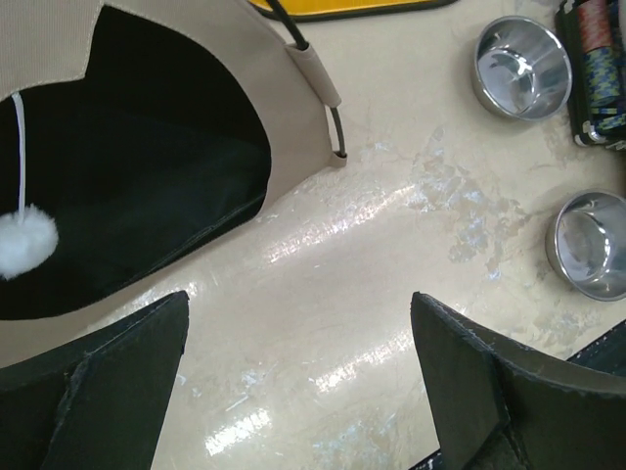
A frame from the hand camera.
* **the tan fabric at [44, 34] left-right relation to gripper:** left
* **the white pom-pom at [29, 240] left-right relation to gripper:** left
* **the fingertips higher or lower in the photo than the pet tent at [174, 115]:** lower
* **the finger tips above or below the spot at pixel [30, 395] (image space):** above
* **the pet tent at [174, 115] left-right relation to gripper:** left
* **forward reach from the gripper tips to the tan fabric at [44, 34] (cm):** 11
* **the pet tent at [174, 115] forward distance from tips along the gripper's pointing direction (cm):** 30
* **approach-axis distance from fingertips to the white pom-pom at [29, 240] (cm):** 17
